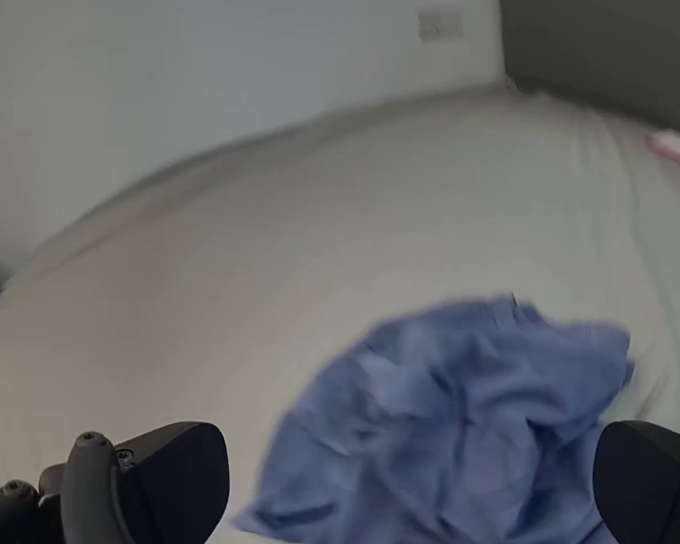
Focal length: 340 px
For this image, determine the depth of the spot at [406, 167]. Reply in plain English. Roughly 62 cm from the viewpoint.
Which is the closer of the two, the spot at [194, 288] or the spot at [296, 194]? Reply in plain English. The spot at [194, 288] is closer to the camera.
i need the depth for the spot at [201, 287]
Reply in plain English. 48 cm from the camera.
If you measured from the camera, would the spot at [476, 283] or the spot at [545, 53] be closer? Reply in plain English. The spot at [476, 283].
distance from camera to the spot at [636, 213]? Reply in plain English. 36 cm.
If I drew a straight line from the spot at [296, 194] to the spot at [201, 287], how long would it be? Reply in plain English. About 26 cm apart.
Could you tell me how far apart the spot at [476, 283] and the spot at [636, 213] really are? Reply in plain English. Somewhere around 30 cm.
